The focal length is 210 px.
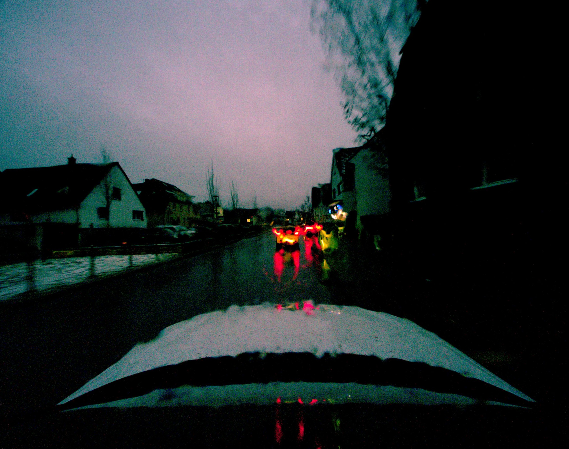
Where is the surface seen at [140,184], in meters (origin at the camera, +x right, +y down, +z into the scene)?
(-29.80, -7.79, 42.91)

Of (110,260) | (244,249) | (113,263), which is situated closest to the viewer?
(113,263)

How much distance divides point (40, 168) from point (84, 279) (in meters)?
32.3

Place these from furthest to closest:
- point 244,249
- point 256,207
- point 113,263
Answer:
point 256,207
point 244,249
point 113,263

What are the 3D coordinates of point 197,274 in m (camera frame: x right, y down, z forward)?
(-2.85, 1.59, 6.66)

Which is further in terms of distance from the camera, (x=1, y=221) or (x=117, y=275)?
(x=1, y=221)

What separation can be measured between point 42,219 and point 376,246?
1217 inches

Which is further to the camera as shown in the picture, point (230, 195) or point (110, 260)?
point (230, 195)

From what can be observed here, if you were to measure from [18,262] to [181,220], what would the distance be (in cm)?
3411

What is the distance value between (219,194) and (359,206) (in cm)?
1214

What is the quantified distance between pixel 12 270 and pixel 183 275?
742 cm

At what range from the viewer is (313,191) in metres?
59.5

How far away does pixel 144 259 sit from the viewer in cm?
963

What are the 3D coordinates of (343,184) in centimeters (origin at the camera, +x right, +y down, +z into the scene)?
(607, -424, 2328)

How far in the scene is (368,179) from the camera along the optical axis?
1778 centimetres

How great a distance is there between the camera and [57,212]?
21111 millimetres

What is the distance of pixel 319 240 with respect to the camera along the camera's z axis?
1092 centimetres

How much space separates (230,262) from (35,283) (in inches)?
216

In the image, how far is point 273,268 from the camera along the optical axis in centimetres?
762

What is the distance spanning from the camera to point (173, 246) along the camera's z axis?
11190 millimetres

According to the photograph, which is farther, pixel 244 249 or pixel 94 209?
pixel 94 209

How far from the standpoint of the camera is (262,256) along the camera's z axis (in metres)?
10.1

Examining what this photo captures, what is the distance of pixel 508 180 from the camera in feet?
19.3
